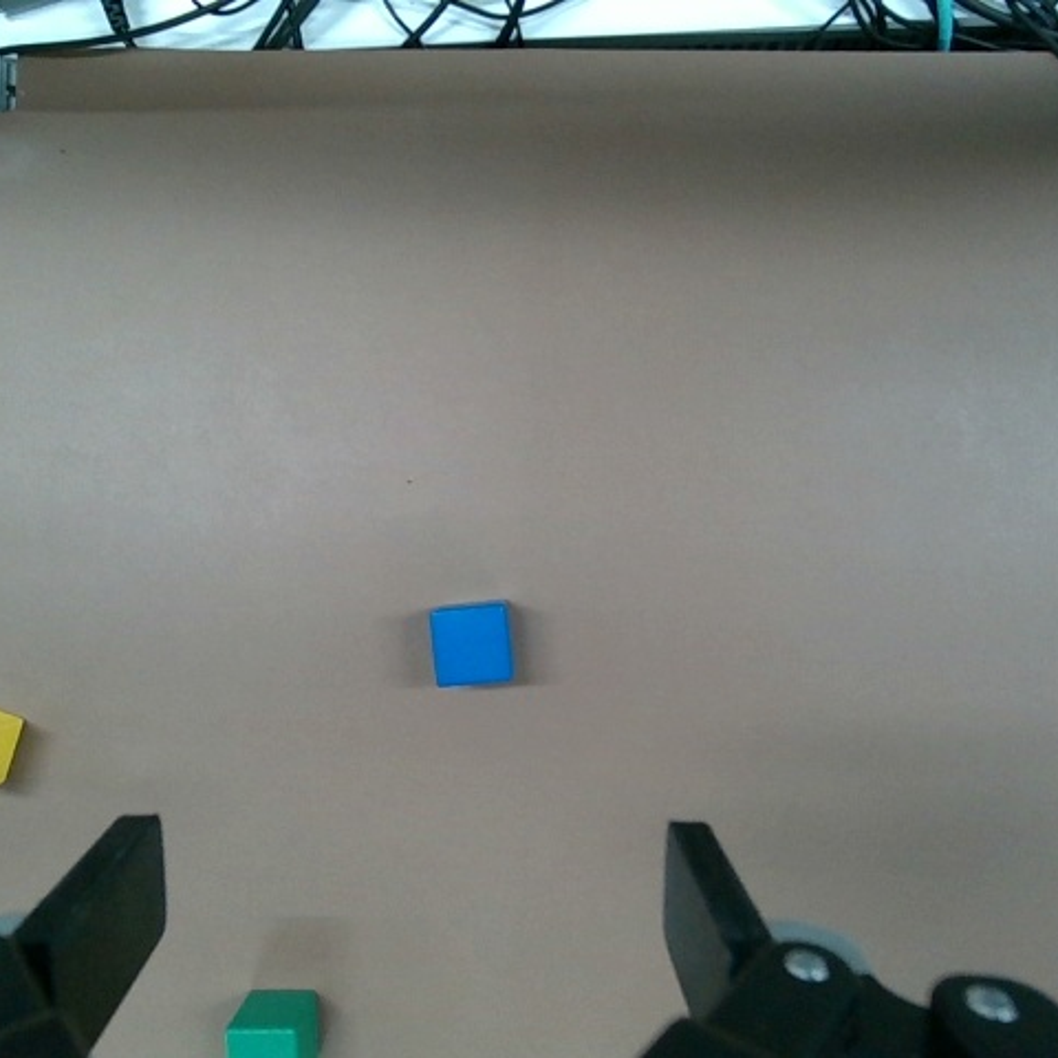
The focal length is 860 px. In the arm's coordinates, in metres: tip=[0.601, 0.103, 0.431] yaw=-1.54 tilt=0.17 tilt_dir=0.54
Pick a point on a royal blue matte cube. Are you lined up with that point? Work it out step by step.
Royal blue matte cube: at (470, 633)
Where the gripper would land: (509, 646)
Error right in the image ≈ -0.025 m
Error up in the image ≈ 0.009 m
Image right, in the arm's axes = (cos(yaw), sin(yaw)) = (cos(-1.54), sin(-1.54)) = (0.031, -1.000)
Image up, in the arm's axes = (-sin(yaw), cos(yaw)) = (1.000, 0.031)
Move = error right × image right + error up × image up = -0.025 × (0.031, -1.000) + 0.009 × (1.000, 0.031) = (0.008, 0.025) m
Goal = tip + move = (0.601, 0.103) + (0.008, 0.025) = (0.609, 0.128) m
Distance to move = √(0.008² + 0.025²) = 0.026 m
Lined up (within 0.02 m)? 0.026 ≥ 0.02, so no
